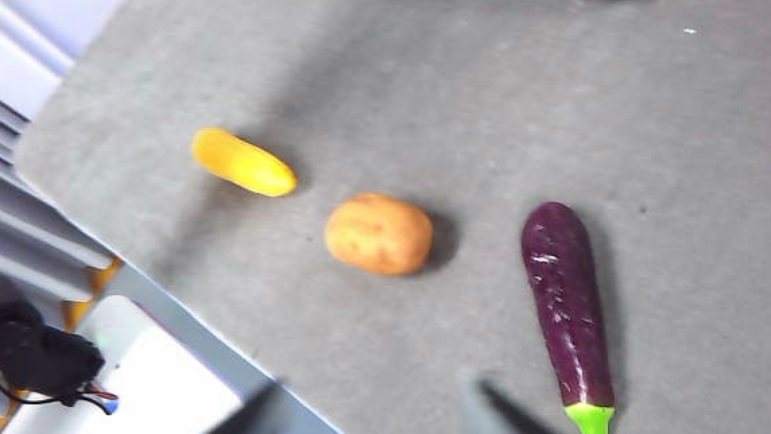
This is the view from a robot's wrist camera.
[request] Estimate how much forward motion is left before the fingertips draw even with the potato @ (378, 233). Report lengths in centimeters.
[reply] 32.1cm
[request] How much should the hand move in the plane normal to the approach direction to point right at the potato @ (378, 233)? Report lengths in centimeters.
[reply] Left 0.2cm and down 6.5cm
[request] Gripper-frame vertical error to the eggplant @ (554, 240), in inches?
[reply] Down 2.2in
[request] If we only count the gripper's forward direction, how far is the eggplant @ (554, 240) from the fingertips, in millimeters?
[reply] 275mm
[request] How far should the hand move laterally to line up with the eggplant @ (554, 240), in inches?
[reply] Right 4.6in
